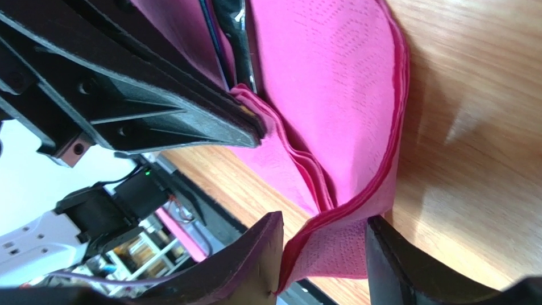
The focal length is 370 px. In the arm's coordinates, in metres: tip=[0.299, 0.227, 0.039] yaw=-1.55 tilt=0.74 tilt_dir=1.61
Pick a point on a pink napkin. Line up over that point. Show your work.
Pink napkin: at (331, 45)
Spot straight below the gripper: (358, 184)
Error right in the image ≈ -0.016 m
Error up in the image ≈ 0.061 m
Image right, in the arm's axes = (cos(yaw), sin(yaw)) = (cos(-1.55), sin(-1.55)) = (0.021, -1.000)
Image up, in the arm's axes = (-sin(yaw), cos(yaw)) = (1.000, 0.021)
Move = error right * image right + error up * image up = -0.016 * (0.021, -1.000) + 0.061 * (1.000, 0.021) = (0.061, 0.017) m
New position = tip + move = (0.299, 0.227) + (0.061, 0.017) = (0.360, 0.244) m
Length of the move = sqrt(0.061^2 + 0.017^2) = 0.063 m
Lined up already (within 0.02 m)? 0.063 >= 0.02, so no
